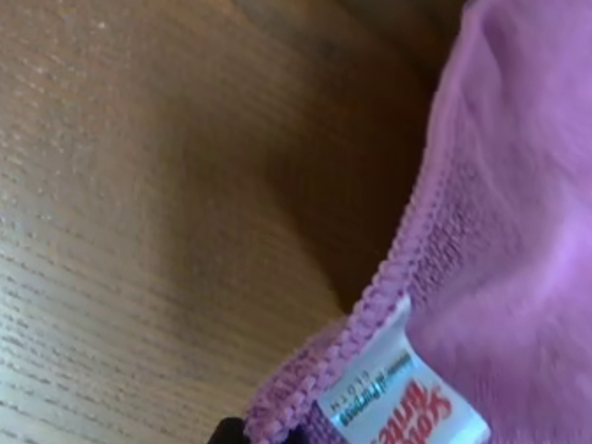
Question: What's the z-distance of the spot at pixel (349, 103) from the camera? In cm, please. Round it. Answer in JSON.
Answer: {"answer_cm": 18}

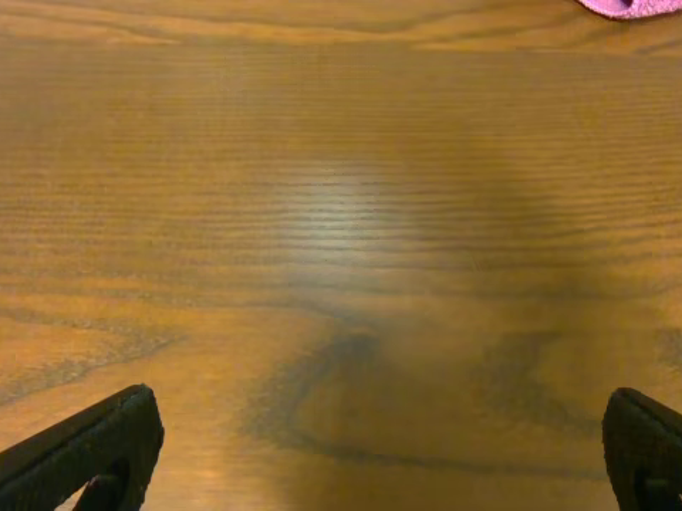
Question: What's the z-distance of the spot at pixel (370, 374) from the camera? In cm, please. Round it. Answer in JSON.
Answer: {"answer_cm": 18}

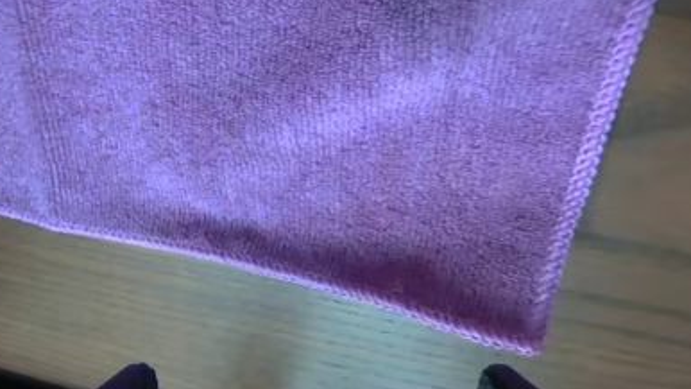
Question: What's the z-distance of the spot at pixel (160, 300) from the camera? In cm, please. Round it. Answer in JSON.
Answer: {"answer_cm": 23}

